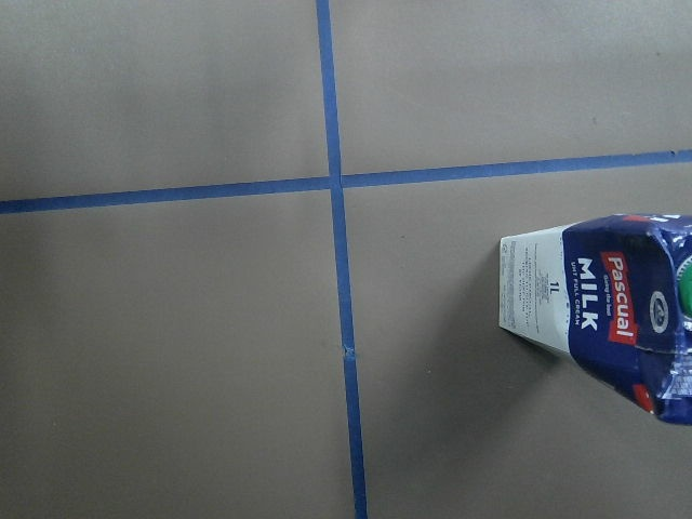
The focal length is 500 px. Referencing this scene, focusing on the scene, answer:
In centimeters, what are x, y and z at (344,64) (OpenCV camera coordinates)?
(-0.2, -15.3, 38.9)

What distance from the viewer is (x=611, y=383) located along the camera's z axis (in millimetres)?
255

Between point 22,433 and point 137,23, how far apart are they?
0.335 m

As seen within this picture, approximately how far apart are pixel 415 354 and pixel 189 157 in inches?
9.21

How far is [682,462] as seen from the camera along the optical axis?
39.8cm

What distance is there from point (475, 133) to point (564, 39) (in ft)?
0.330

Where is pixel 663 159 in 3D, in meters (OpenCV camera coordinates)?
(0.248, -0.081, 0.392)

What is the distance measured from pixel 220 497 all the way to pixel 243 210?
22.9 centimetres

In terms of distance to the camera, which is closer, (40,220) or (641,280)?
(641,280)

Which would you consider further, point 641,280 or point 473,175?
point 473,175

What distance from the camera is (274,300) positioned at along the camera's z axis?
394mm

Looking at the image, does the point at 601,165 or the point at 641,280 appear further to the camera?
the point at 601,165

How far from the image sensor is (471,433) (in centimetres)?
39.8

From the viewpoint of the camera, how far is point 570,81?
39.0cm

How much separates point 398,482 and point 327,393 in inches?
3.59

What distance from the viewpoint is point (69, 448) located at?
0.397m

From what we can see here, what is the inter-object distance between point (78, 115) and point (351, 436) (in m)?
0.330

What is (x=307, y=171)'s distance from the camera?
391 millimetres

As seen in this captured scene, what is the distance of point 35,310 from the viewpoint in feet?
1.293

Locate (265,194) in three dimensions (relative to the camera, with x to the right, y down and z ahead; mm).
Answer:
(-63, -53, 392)

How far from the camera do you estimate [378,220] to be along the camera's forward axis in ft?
1.289
